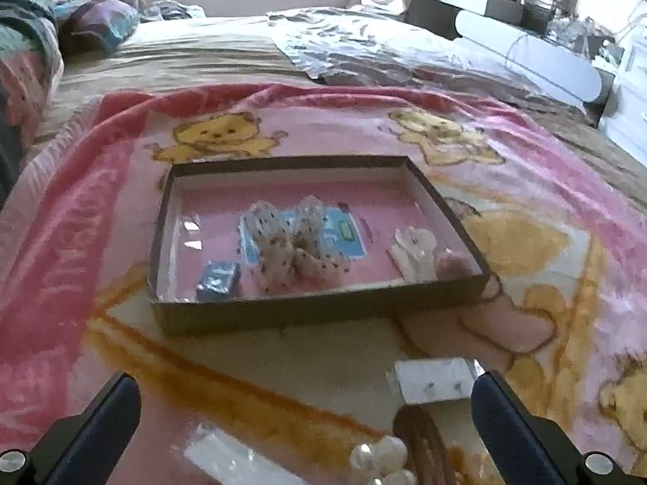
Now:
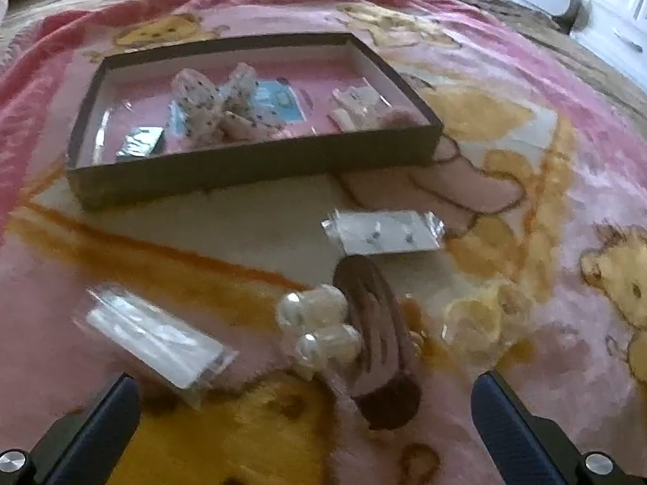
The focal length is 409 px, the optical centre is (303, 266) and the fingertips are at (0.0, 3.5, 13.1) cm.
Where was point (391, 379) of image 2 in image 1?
out of view
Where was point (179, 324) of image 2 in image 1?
[262, 460]
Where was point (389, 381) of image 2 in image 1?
out of view
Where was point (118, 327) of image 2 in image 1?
[208, 458]
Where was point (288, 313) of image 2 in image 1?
[360, 459]
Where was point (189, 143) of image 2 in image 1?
[263, 280]
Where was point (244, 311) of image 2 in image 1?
[317, 449]
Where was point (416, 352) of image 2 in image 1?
out of view
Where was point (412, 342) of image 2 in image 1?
[455, 481]
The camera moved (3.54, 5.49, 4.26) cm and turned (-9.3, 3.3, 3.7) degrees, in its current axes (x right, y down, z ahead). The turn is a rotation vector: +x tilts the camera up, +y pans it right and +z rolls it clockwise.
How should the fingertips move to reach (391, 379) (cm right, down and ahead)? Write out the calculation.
Same point in image 1: out of view, so can't triangulate
Depth by eye ≈ 16.5 cm
Right of the camera ≈ 3.7 cm
Down from the camera ≈ 4.8 cm
From the fingertips = (right, down, depth) - fingertips = (3.7, 4.8, 16.5) - (0.0, 3.5, 13.1) = (3.7, 1.3, 3.4) cm
Would the fingertips close on that exact spot? no
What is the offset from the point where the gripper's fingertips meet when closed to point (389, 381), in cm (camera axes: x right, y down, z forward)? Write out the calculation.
Same point in image 1: out of view, so can't triangulate
Depth by eye ≈ 16.5 cm
Right of the camera ≈ 3.6 cm
Down from the camera ≈ 4.9 cm
From the fingertips = (right, down, depth) - fingertips = (3.6, 4.9, 16.5) - (0.0, 3.5, 13.1) = (3.6, 1.4, 3.4) cm
Would the fingertips close on that exact spot? no
